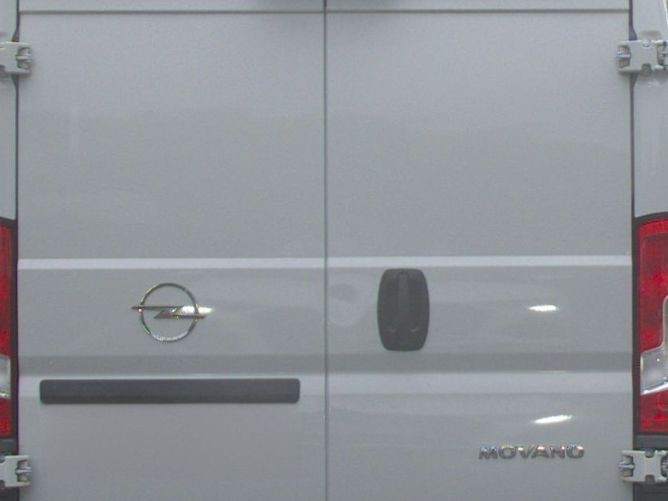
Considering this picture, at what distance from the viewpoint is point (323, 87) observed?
7.29 metres

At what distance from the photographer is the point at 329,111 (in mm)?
7306

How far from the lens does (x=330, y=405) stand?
7322 millimetres

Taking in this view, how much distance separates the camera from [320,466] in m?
7.29

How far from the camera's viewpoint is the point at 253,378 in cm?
729

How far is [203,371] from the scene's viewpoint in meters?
7.30

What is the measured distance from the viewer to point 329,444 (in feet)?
24.0

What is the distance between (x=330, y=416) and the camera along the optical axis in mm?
7328

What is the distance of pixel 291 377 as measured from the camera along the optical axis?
24.0 ft
